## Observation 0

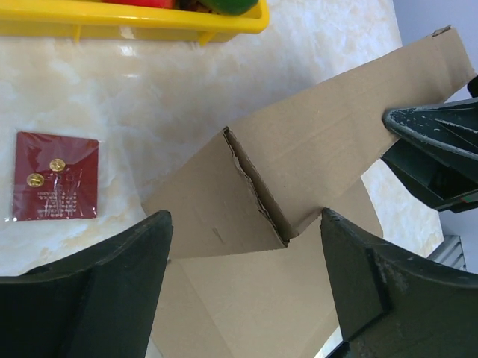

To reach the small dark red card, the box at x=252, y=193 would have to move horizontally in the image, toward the left.
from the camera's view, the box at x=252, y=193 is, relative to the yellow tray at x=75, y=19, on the right.
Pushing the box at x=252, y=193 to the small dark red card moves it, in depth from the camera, farther
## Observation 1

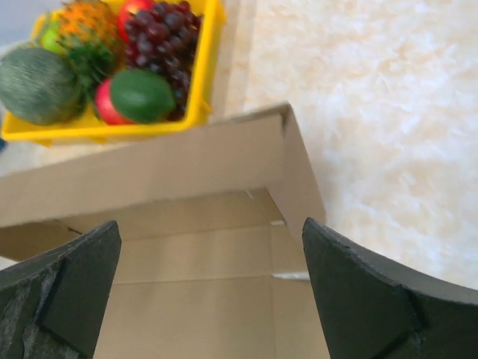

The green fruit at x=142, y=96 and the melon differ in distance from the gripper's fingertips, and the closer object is the green fruit.
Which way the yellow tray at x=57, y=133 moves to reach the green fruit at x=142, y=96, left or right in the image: right.
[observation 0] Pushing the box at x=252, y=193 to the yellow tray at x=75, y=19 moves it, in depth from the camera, farther
